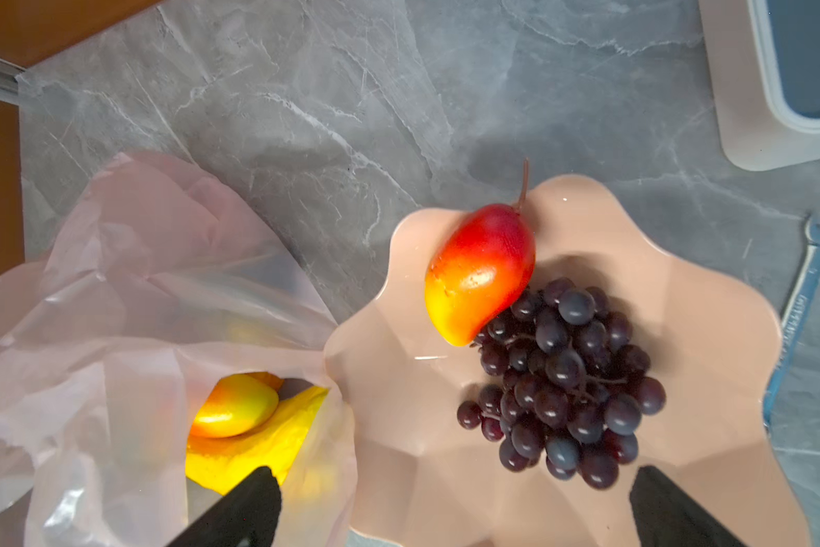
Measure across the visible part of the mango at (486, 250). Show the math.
Real span ≈ 4.8 cm
Opposite edges: (460, 223), (523, 289)
Span in the image = sqrt((523 - 460)^2 + (289 - 223)^2) = 91 px
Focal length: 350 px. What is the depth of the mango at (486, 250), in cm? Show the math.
Distance = focal length * real span / span in the image = 350 * 4.8 / 91 = 18.5 cm
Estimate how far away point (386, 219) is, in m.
0.290
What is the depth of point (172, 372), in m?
0.166
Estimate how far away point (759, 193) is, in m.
0.205
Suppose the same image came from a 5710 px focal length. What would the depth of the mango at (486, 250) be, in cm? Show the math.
Distance = focal length * real span / span in the image = 5710 * 4.8 / 91 = 301.2 cm
